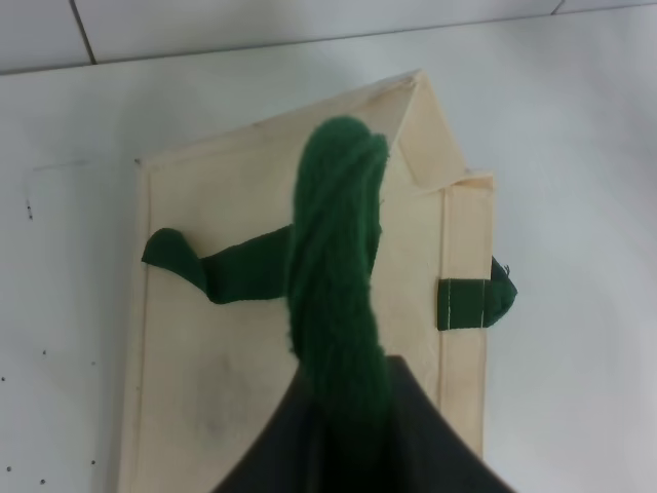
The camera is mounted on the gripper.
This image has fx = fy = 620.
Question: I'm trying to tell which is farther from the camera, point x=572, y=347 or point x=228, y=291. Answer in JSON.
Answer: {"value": "point x=572, y=347"}

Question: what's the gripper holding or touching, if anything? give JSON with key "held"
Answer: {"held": "blurry dark green strip"}

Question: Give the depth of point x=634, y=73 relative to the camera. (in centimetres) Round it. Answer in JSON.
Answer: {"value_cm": 55}

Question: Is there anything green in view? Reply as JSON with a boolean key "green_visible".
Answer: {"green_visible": true}

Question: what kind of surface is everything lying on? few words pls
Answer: flat, pale grey-white surface

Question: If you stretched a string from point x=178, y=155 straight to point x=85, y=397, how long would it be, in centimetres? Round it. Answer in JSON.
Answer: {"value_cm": 18}

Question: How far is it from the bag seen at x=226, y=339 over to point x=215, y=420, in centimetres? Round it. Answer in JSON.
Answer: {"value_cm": 5}

